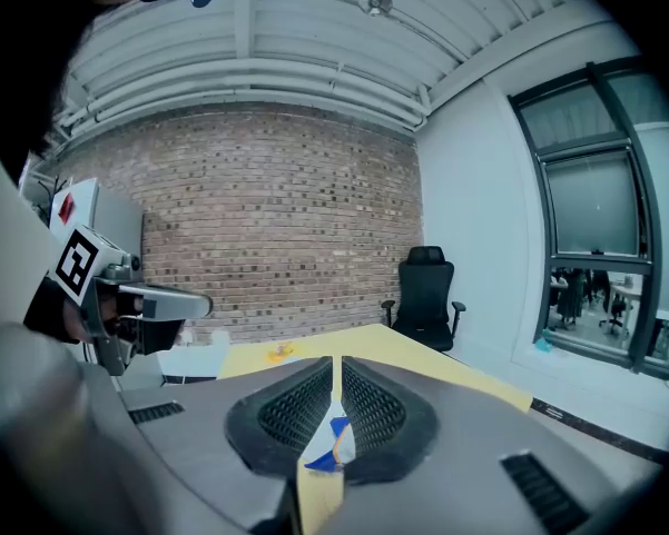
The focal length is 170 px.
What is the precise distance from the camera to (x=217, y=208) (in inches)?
43.50

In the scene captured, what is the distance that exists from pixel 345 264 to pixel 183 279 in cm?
133.7

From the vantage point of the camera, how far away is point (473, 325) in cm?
118.2

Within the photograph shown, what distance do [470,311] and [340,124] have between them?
2155mm

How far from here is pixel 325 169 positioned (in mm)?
1368

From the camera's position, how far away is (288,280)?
131.1 centimetres

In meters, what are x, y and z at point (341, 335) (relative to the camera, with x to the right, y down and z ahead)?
(0.026, 0.264, 0.623)

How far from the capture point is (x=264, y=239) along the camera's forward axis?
1.237 metres

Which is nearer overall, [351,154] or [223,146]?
[223,146]

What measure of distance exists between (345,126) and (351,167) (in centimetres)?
48.6

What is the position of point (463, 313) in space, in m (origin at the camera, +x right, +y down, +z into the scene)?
(1.184, 0.408, 1.287)

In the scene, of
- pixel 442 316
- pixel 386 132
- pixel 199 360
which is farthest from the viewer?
pixel 386 132

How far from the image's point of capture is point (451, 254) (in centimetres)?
142.9

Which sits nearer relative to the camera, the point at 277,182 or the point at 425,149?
the point at 277,182

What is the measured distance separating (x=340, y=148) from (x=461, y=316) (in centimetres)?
192.8

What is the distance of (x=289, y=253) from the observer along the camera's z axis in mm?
1306

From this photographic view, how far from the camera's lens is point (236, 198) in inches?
45.24

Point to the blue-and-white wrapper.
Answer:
(337, 441)
